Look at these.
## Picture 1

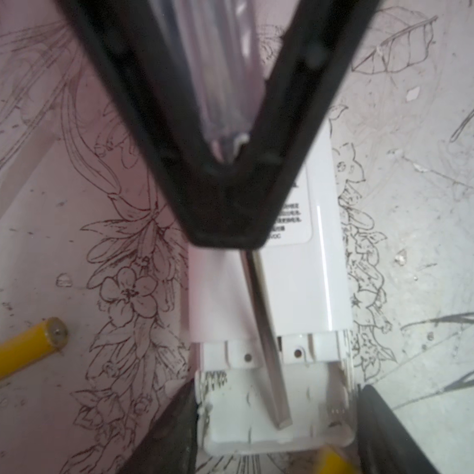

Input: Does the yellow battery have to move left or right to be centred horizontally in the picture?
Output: right
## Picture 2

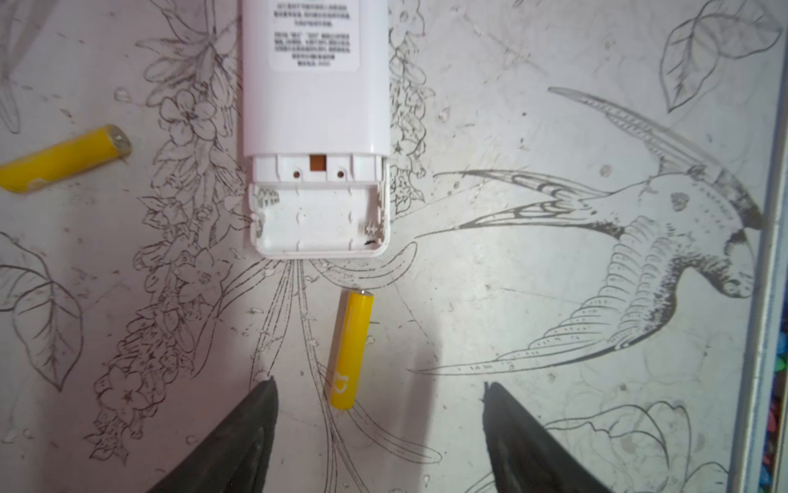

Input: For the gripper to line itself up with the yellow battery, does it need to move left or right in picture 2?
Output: left
